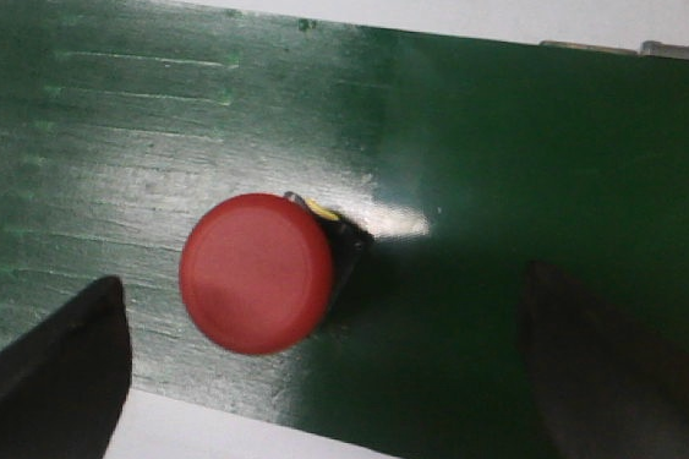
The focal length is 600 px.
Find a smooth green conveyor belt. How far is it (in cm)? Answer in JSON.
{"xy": [97, 118], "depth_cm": 23.8}
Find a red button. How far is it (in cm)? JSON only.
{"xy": [255, 258], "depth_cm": 13.4}
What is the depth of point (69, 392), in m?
0.091
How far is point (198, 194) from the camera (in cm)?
22.6
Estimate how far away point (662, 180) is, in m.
0.201
